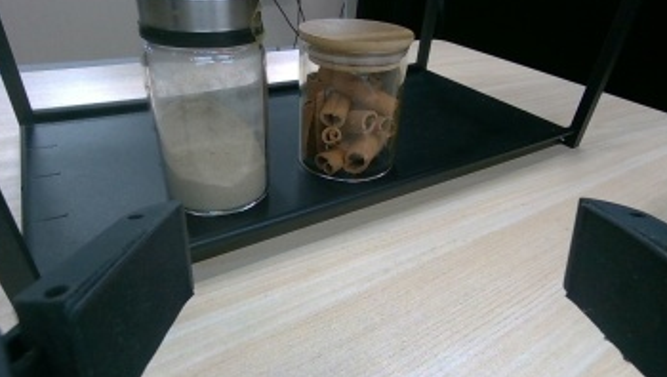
The distance from the point at 132,343 to the cinnamon jar at 351,99 is 10 inches.
The z-distance from the camera to the cinnamon jar at 351,99 is 12 inches.
Measured from the camera, the closer of the powder jar at 204,99 and the point at 321,61 is the powder jar at 204,99.
The distance between the lens and the point at 597,130 is 19 inches.
